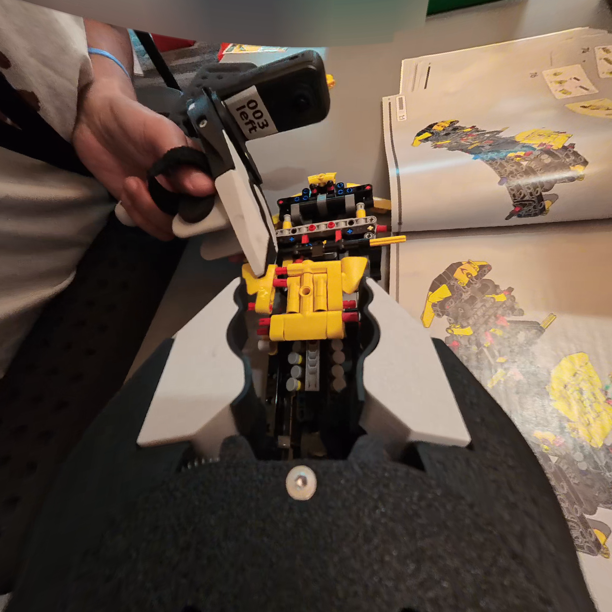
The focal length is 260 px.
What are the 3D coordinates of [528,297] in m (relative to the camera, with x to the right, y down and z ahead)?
(0.153, -0.006, 0.177)

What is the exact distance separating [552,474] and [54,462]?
0.323 metres

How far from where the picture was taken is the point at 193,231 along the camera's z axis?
166 mm

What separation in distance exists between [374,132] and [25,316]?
387 mm

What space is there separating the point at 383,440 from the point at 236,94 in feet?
0.844

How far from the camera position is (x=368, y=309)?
106mm

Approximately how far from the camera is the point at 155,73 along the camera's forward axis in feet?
6.830

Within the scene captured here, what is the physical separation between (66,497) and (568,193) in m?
0.274

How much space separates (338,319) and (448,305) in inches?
3.97

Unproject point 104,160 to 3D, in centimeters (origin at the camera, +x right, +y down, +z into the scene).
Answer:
(-15.6, -11.3, 19.9)

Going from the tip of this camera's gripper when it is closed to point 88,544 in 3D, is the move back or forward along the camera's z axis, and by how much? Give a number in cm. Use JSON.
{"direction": "back", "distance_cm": 10.7}

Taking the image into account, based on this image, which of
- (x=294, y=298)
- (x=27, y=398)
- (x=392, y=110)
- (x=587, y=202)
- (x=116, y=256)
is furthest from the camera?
(x=392, y=110)

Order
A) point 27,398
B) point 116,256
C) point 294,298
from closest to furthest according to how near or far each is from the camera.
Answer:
point 294,298 < point 27,398 < point 116,256

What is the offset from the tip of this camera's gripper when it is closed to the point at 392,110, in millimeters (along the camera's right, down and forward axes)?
(99, -208, 140)

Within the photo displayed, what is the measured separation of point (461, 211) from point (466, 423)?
0.575 feet

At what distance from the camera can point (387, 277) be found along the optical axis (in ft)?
0.696

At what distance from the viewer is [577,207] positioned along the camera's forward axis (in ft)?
0.567

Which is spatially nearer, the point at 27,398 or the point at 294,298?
the point at 294,298

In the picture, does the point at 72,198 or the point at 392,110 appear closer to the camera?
the point at 72,198

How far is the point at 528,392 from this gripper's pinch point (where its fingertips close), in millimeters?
151

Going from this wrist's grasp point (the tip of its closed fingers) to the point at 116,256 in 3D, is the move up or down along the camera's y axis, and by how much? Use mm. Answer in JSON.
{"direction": "up", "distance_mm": 34}

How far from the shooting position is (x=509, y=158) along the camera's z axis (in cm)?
17.9

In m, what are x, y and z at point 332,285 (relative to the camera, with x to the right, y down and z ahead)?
(0.015, -0.012, 0.143)

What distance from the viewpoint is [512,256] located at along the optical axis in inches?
7.51

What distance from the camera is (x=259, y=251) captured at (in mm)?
152

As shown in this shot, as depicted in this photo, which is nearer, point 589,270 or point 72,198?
point 589,270

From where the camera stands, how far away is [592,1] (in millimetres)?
297
